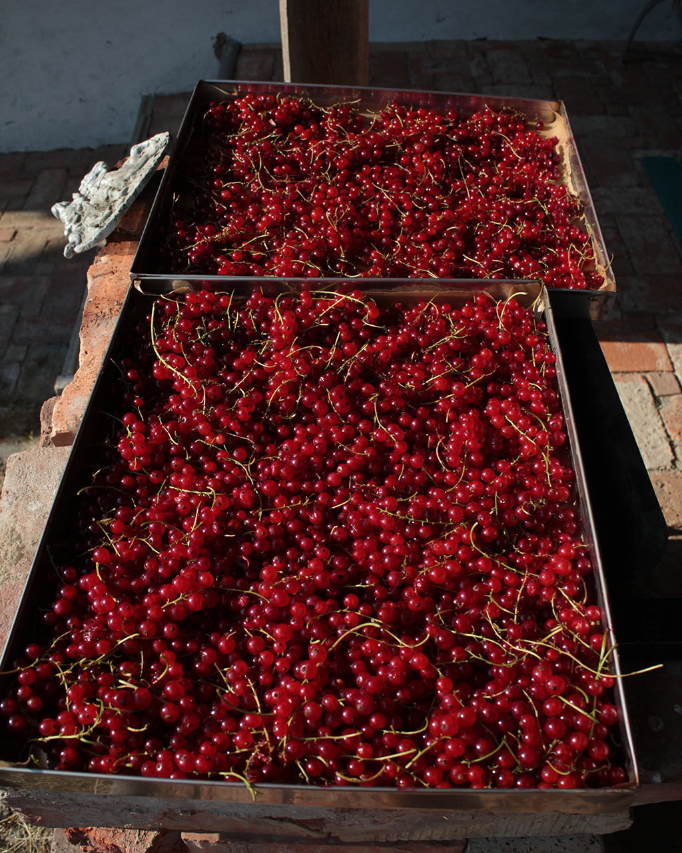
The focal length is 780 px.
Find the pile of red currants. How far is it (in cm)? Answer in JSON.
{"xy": [376, 197], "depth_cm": 67.9}
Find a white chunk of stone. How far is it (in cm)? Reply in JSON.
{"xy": [107, 195], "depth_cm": 71.5}
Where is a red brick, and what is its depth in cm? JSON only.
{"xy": [94, 334], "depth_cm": 66.0}
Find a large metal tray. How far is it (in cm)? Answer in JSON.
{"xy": [376, 100], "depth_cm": 77.6}
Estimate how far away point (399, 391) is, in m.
0.552
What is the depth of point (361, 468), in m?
0.529
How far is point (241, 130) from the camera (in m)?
0.737
